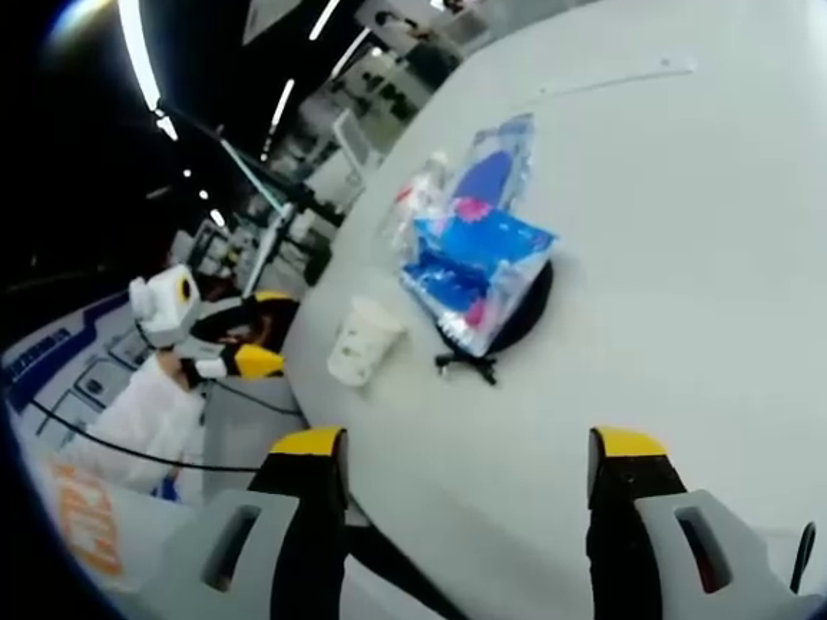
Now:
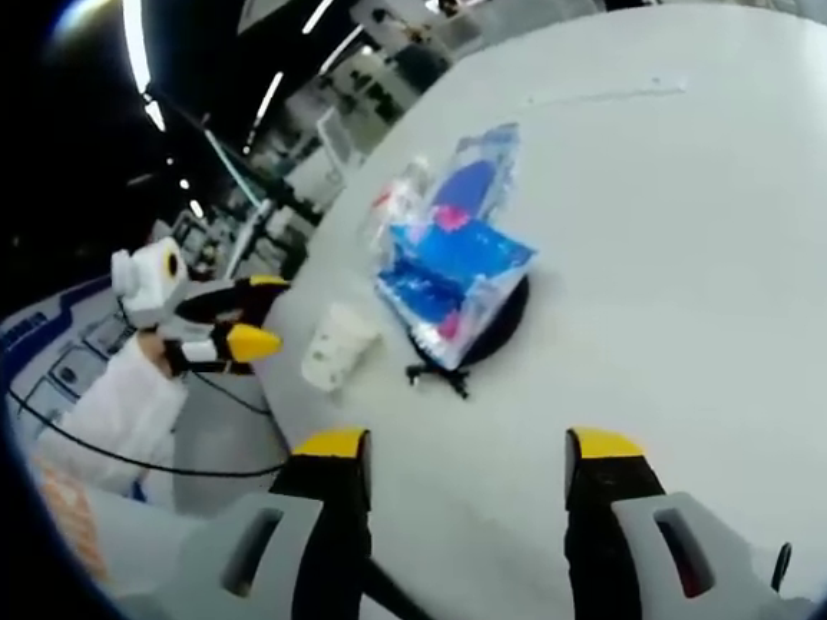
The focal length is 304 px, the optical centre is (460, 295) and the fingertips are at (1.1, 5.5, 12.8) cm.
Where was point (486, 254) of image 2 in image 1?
[508, 240]
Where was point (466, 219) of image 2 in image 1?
[487, 210]
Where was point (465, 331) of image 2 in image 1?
[491, 318]
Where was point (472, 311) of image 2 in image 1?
[497, 298]
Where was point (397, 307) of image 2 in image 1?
[423, 298]
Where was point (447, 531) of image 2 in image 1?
[475, 523]
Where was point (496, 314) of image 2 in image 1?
[522, 299]
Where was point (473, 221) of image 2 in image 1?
[495, 211]
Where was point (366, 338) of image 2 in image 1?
[393, 332]
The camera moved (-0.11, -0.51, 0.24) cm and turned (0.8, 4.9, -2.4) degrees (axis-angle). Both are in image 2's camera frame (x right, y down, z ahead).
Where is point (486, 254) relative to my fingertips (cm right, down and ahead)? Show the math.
Same point in image 1: (508, 240)
Lens distortion: small
Corrected for the turn = (508, 240) rotated by (-0.8, -4.9, 2.4) degrees = (484, 246)
Parallax in y = 246 − 254 = -8 px, too small to triangulate
Depth by eye ≈ 22.6 cm
Right of the camera = (x − centre x) × depth ÷ focal length = (486 − 460) × 22.6 ÷ 304 = 1.9 cm
Down from the camera = (y − centre y) × depth ÷ focal length = (254 − 295) × 22.6 ÷ 304 = -3.0 cm
From the fingertips = (right, down, depth) − fingertips = (1.9, -3.0, 22.6) − (1.1, 5.5, 12.8) = (0.8, -8.5, 9.8) cm
Between the fingers? no
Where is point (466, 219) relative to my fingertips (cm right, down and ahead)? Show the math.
Same point in image 1: (487, 210)
Lens distortion: small
Corrected for the turn = (487, 210) rotated by (-0.8, -4.9, 2.4) degrees = (464, 216)
Parallax in y = 216 − 219 = -3 px, too small to triangulate
Depth by eye ≈ 27.1 cm
Right of the camera = (x − centre x) × depth ÷ focal length = (466 − 460) × 27.1 ÷ 304 = 0.5 cm
Down from the camera = (y − centre y) × depth ÷ focal length = (219 − 295) × 27.1 ÷ 304 = -6.8 cm
From the fingertips = (right, down, depth) − fingertips = (0.5, -6.8, 27.1) − (1.1, 5.5, 12.8) = (-0.6, -12.3, 14.3) cm
Between the fingers? no
